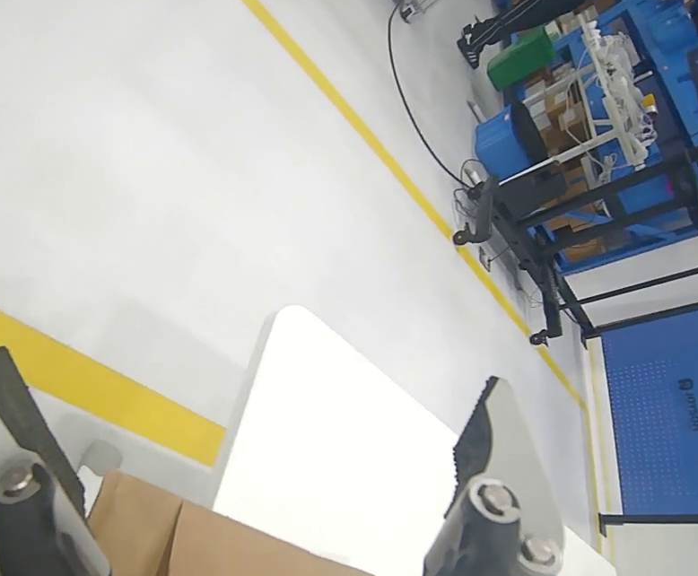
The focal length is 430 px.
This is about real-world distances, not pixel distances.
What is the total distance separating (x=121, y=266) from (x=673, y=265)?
343.1 cm

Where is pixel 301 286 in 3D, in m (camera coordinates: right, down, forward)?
(-0.145, -0.005, 1.329)

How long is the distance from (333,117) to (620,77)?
1657 millimetres

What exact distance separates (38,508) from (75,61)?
1.200 meters

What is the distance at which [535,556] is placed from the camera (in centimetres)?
7.9

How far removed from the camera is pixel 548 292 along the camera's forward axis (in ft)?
9.439

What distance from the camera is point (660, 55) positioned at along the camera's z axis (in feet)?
10.727

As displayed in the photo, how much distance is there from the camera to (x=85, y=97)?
94.8 centimetres

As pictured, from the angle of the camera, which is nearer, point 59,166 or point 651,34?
point 59,166

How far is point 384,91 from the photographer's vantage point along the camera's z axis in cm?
229.2

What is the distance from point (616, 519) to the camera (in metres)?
2.976

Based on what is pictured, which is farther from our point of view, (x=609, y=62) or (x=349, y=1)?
(x=609, y=62)

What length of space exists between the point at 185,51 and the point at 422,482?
52.30 inches

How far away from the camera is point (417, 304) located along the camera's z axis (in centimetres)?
187.5

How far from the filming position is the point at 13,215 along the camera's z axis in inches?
28.89

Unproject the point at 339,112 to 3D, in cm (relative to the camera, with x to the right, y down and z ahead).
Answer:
(-4.5, -69.9, 186.9)

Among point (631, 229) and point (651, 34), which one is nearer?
point (631, 229)
